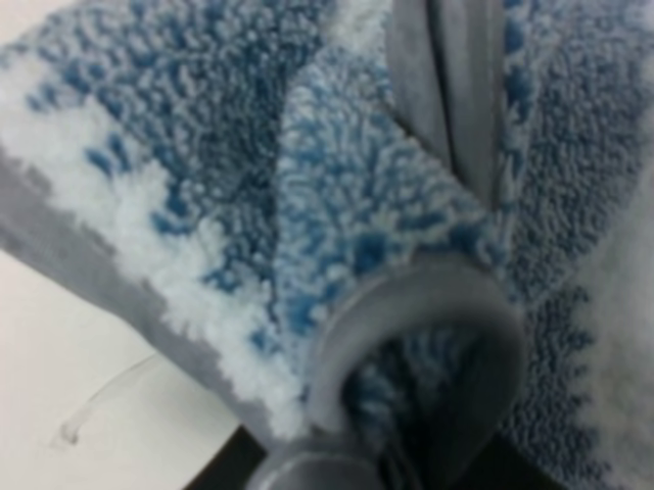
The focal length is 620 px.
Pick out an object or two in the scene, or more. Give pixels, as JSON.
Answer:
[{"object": "towel", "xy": [205, 153]}]

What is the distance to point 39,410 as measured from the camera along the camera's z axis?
160 millimetres

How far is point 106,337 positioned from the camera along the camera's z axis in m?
0.16

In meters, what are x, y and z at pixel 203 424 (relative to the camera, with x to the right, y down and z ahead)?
(-0.033, 0.050, 0.170)

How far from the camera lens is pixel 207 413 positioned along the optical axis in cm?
17.0

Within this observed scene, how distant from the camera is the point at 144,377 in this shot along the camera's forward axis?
6.53 inches

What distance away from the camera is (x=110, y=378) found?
16.4 cm

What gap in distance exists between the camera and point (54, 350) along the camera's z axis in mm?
160

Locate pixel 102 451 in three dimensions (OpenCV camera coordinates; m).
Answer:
(-0.059, 0.055, 0.165)

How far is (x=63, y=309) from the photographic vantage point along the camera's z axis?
0.16 metres

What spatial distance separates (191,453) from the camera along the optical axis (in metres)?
0.17
